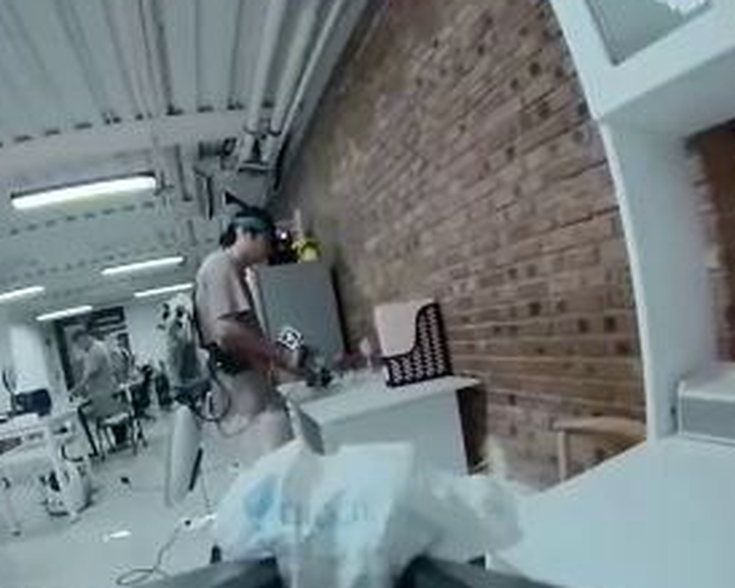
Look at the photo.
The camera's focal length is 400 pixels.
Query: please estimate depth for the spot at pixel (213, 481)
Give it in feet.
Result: 9.3 ft
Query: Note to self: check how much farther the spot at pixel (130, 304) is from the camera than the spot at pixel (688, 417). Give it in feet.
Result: 11.6 ft
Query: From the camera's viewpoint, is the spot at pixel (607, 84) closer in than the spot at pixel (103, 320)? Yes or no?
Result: yes
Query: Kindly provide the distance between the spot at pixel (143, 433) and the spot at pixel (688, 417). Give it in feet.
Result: 16.3 ft
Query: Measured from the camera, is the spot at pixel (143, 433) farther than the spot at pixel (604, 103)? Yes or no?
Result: yes
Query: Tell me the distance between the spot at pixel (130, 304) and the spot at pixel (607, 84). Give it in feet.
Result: 15.2 ft
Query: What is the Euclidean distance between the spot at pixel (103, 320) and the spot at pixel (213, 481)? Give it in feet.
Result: 7.6 ft
